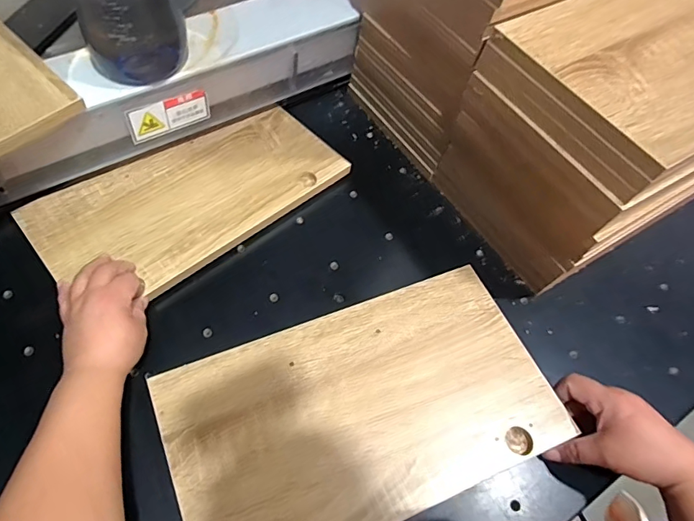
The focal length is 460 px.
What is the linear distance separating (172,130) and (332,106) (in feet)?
0.791

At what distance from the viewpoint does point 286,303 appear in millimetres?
506

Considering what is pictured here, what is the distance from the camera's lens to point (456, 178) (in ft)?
1.928

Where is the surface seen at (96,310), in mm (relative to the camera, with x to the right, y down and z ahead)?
(-228, 46, 390)

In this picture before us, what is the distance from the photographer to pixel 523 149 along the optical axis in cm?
48.3

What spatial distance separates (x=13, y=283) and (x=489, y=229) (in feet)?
1.829

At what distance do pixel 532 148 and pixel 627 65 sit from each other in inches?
3.87

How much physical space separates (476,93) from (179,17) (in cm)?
32.6

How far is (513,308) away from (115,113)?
501mm

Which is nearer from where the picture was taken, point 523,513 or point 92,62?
point 523,513

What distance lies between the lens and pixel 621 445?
42.0cm

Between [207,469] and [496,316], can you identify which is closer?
[207,469]

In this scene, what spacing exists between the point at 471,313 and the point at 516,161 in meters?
0.163

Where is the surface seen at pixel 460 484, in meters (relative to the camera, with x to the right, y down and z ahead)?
(0.099, 0.200, 0.412)

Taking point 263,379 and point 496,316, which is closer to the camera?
point 263,379

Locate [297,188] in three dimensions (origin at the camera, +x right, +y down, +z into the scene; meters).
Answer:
(-0.064, -0.088, 0.564)

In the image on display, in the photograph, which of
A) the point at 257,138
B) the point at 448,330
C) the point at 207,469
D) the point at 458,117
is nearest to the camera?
the point at 207,469

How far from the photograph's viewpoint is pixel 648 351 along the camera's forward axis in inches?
21.55

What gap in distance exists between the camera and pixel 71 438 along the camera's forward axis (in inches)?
12.23

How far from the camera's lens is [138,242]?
0.495m

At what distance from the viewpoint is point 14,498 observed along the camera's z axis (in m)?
0.278

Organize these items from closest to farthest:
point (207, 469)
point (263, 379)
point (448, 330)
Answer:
point (207, 469) < point (263, 379) < point (448, 330)

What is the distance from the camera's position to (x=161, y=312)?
47.8 centimetres
